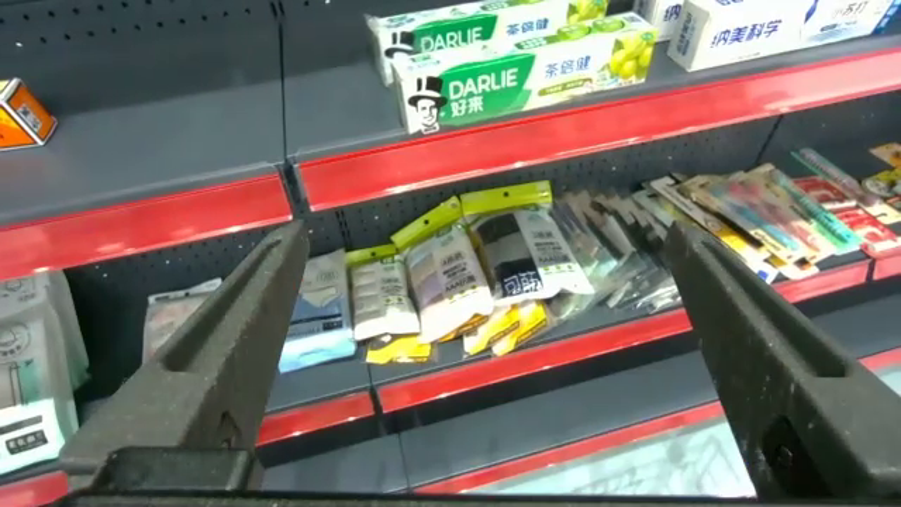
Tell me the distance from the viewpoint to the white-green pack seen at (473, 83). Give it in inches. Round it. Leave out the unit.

14

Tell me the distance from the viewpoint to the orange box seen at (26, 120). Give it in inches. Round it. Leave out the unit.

16

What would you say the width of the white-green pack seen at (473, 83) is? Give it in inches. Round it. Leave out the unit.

2

